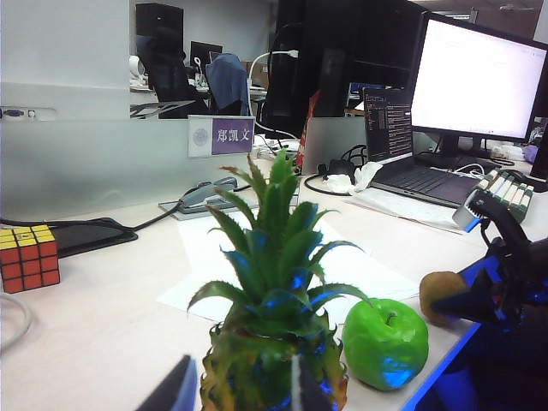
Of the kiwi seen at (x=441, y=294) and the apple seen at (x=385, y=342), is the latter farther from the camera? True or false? false
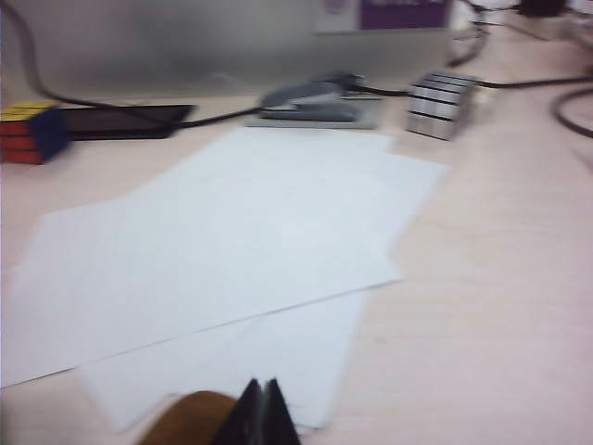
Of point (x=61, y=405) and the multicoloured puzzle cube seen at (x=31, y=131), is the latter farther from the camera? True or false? true
